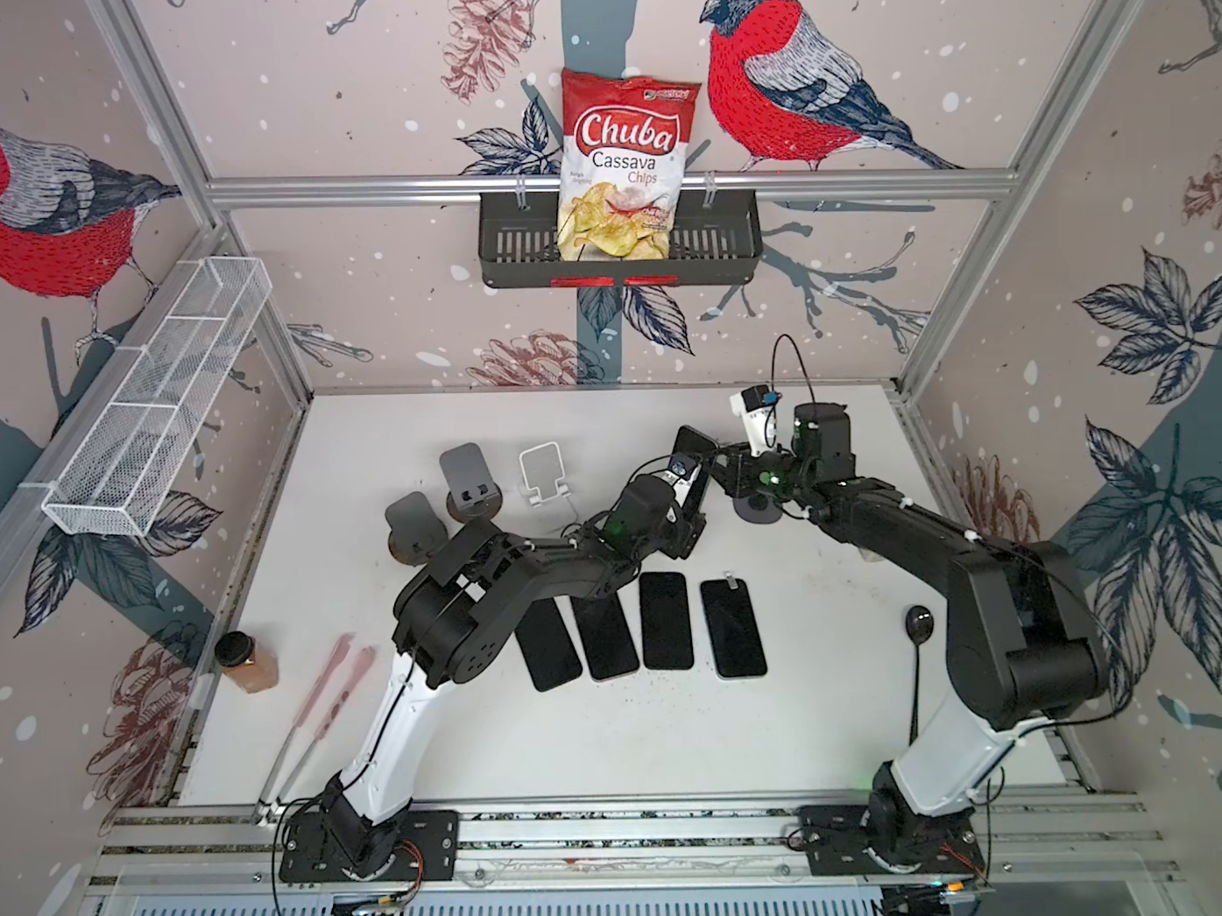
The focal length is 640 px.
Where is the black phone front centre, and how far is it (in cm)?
(729, 611), 94.3 cm
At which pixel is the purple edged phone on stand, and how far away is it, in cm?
(608, 647), 89.6 cm
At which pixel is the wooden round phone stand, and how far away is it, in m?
(473, 493), 1.011 m
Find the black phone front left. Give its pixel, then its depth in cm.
(668, 639), 90.1 cm
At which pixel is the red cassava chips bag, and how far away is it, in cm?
(617, 201), 88.0 cm
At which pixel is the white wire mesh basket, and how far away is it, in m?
(112, 475), 0.716 m
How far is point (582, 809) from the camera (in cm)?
77.9
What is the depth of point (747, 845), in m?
0.76
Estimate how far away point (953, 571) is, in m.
0.51
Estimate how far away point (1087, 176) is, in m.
0.83
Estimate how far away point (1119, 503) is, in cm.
79.0
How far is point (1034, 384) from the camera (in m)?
0.93
